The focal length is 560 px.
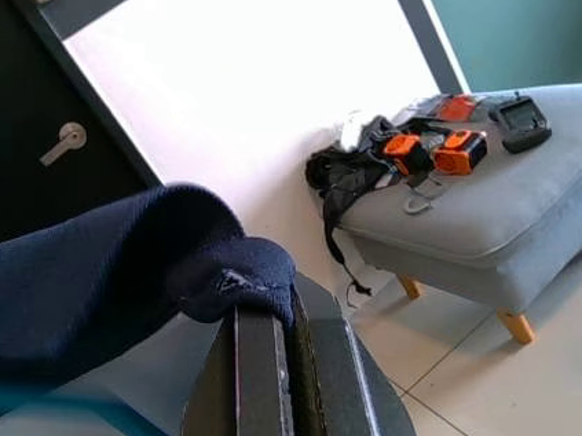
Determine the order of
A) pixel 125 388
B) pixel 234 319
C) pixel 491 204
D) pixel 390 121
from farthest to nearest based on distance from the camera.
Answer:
pixel 390 121 → pixel 491 204 → pixel 125 388 → pixel 234 319

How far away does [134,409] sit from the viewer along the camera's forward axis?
0.113 m

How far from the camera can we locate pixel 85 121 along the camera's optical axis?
1.231m

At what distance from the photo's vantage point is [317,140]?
1.408 meters

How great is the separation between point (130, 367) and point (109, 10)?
120.3 cm

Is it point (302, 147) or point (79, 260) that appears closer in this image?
point (79, 260)

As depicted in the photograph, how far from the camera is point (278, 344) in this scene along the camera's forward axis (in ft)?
0.262

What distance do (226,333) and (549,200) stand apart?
103.6 centimetres

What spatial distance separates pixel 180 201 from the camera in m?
0.097

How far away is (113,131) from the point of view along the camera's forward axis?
1.199 meters

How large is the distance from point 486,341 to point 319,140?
59.5 centimetres

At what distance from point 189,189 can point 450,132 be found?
1240mm

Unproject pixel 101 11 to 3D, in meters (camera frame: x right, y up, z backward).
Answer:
(-0.405, 0.441, -1.148)

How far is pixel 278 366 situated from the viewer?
7.6 cm

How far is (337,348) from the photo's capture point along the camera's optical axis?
0.081m

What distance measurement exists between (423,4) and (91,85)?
86.2 centimetres

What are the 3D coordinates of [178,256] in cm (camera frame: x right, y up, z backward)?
(-2.1, -0.7, -10.1)

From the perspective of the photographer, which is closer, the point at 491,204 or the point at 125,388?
the point at 125,388

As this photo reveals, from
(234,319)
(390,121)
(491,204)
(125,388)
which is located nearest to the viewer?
(234,319)

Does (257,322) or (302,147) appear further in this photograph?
(302,147)

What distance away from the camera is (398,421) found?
7.7 cm

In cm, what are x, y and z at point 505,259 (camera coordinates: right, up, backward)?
(36.3, -7.0, -99.6)

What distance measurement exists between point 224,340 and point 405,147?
115.1 cm
